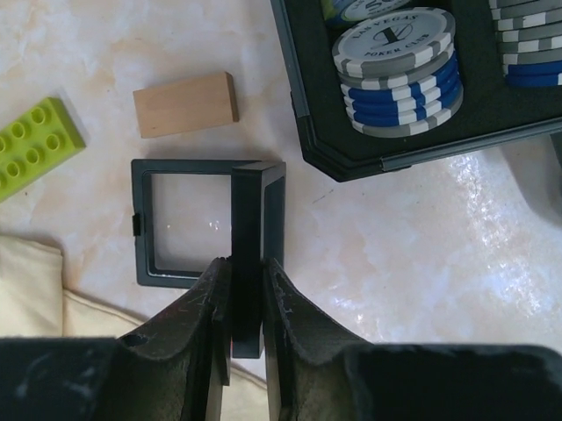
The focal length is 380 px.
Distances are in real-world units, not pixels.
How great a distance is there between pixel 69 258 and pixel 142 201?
0.07 m

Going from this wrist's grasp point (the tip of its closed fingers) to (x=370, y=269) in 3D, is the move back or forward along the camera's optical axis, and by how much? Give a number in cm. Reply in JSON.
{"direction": "forward", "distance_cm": 5.1}

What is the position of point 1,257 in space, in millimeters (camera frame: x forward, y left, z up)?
(214, 168, -28)

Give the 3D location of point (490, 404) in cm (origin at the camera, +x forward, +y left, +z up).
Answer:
(3.1, -1.7, -1.6)

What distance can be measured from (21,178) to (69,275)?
0.07 m

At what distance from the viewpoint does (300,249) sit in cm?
20.2

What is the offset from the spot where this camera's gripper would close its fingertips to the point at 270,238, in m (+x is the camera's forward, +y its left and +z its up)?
(0.040, -0.008, 0.008)

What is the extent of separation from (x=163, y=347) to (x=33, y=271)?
0.20 meters

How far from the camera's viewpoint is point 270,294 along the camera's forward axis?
10.3 centimetres

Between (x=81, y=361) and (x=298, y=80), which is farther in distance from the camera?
(x=298, y=80)

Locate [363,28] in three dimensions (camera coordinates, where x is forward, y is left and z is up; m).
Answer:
(0.128, -0.027, 0.061)

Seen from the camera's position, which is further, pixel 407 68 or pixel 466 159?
pixel 466 159

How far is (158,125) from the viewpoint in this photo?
0.620ft

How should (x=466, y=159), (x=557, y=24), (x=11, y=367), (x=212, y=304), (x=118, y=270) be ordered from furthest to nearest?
1. (x=118, y=270)
2. (x=466, y=159)
3. (x=557, y=24)
4. (x=212, y=304)
5. (x=11, y=367)

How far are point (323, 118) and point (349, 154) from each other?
0.053 ft

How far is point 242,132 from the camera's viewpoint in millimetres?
195

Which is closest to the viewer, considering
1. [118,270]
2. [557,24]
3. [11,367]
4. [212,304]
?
[11,367]

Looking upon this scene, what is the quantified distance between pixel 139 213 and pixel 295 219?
0.278 feet

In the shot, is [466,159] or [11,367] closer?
[11,367]

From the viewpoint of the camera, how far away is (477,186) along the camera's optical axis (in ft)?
0.61

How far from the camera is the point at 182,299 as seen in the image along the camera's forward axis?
0.10 metres

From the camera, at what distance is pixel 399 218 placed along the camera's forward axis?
193mm

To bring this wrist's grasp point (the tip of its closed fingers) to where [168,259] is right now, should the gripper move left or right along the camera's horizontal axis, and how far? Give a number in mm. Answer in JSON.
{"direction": "left", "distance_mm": 51}

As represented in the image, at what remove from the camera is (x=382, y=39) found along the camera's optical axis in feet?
0.41

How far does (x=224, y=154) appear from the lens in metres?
0.20

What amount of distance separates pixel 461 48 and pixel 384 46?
0.03 metres

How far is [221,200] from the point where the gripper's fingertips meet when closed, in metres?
0.06
